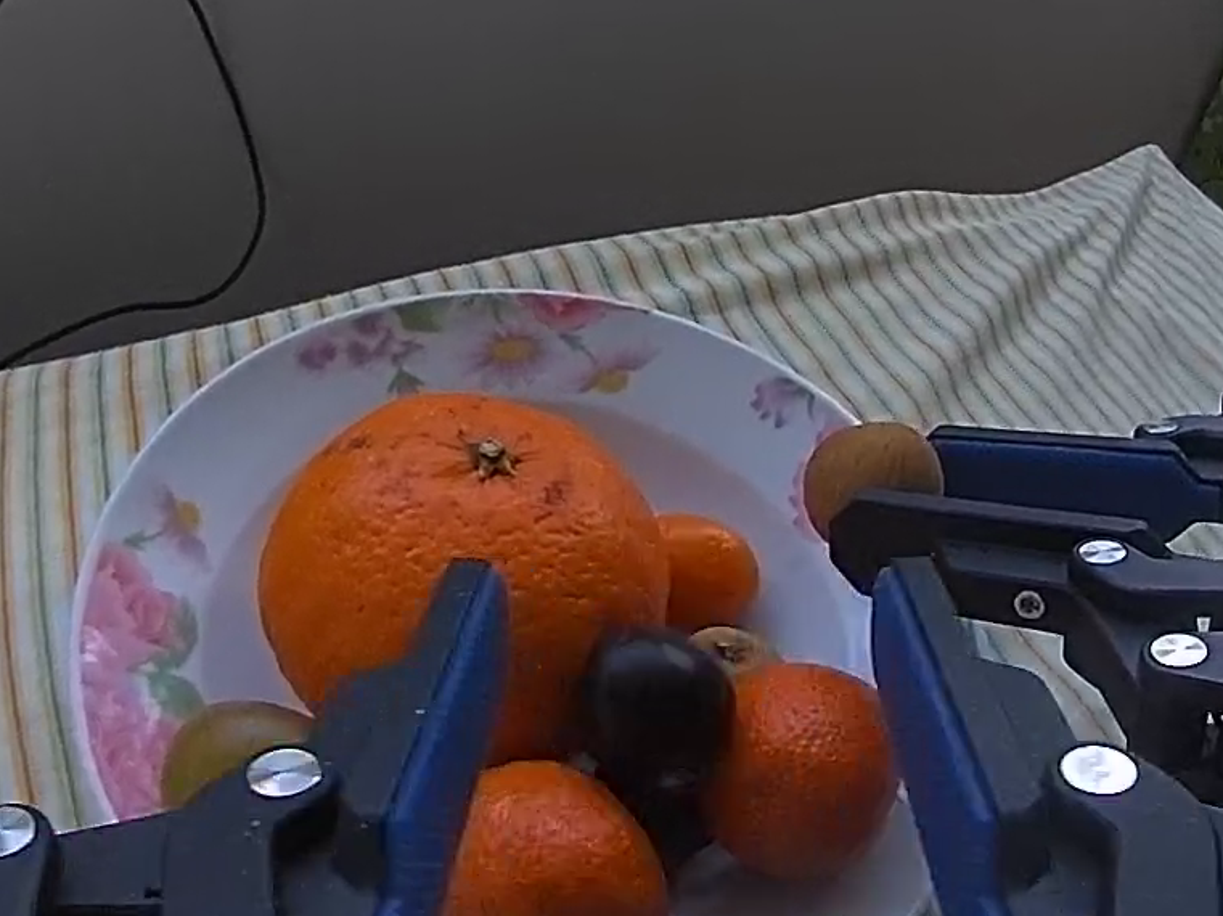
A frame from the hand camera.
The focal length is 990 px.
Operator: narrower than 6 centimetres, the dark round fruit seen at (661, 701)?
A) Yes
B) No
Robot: A) Yes
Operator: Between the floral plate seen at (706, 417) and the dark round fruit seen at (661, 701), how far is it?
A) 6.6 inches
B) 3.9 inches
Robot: B) 3.9 inches
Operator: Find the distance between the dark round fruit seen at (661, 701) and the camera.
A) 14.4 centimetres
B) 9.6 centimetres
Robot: A) 14.4 centimetres
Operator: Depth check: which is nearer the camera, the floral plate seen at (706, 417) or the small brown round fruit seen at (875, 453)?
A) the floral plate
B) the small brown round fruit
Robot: B) the small brown round fruit
